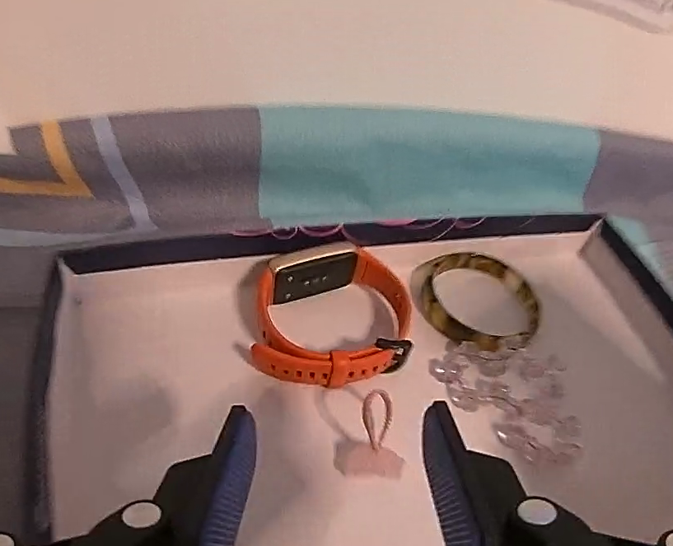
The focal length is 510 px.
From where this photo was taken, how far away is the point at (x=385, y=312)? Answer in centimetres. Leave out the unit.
23.1

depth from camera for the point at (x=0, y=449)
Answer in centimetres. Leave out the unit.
15.2

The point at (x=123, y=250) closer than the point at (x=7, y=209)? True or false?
true

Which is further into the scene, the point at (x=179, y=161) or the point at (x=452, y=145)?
point at (x=452, y=145)

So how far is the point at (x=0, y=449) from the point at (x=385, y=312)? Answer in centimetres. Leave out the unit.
17.6

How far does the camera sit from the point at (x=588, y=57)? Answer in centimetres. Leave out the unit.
30.9

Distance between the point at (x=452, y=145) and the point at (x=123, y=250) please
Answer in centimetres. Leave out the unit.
20.9

